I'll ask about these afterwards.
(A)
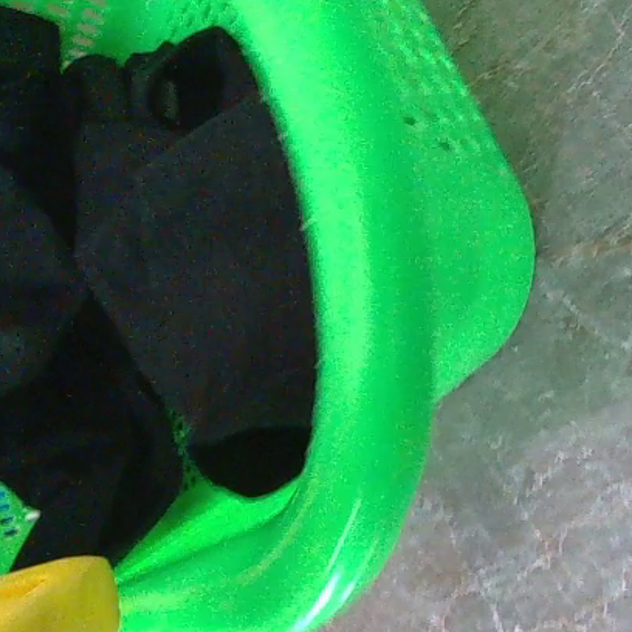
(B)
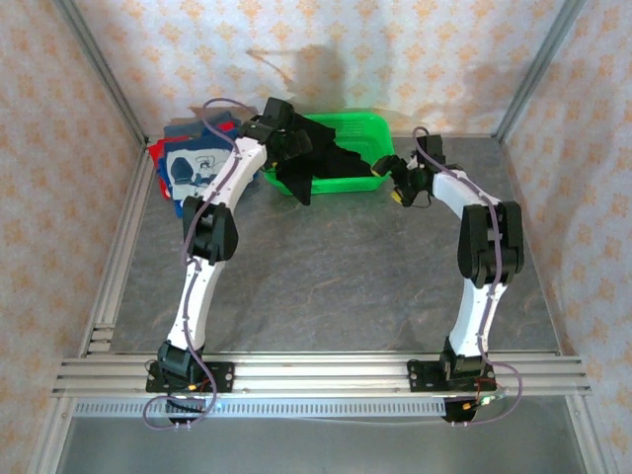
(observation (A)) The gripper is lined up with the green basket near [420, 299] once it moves zero centimetres right and five centimetres up.
